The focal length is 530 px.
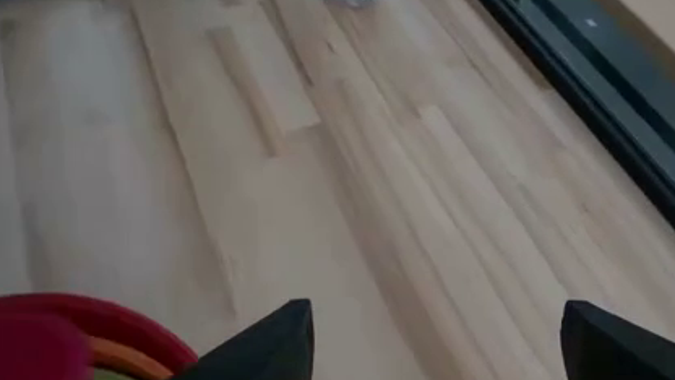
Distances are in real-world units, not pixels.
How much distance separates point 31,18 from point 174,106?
0.215 metres

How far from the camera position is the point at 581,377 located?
91 mm

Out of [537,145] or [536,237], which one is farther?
[537,145]

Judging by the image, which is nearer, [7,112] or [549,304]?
[549,304]

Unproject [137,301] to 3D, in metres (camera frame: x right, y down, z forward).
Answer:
(-0.154, 0.087, 0.417)

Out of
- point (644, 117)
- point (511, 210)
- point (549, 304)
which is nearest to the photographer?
point (549, 304)

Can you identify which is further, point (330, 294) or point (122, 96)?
point (122, 96)

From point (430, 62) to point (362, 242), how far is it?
243 millimetres

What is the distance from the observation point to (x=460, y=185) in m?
0.482

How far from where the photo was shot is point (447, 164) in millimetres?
497

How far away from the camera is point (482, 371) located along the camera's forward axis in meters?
0.380

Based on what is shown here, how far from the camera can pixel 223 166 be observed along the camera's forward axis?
49.7 cm

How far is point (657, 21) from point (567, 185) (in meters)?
0.251

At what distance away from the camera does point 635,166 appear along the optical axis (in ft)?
1.574

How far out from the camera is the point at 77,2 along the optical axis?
63.7 centimetres

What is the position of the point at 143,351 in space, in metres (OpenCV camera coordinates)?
(-0.105, 0.088, 0.292)

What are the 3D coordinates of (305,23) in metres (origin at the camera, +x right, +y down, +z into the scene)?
(-0.034, -0.189, 0.622)

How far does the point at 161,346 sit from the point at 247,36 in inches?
16.05

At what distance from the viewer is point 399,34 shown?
24.05 inches

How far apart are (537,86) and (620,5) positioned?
0.520 feet

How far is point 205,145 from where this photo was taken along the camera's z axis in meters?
0.513

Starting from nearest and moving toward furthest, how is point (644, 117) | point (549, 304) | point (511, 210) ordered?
1. point (549, 304)
2. point (511, 210)
3. point (644, 117)

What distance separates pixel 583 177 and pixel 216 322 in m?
0.354
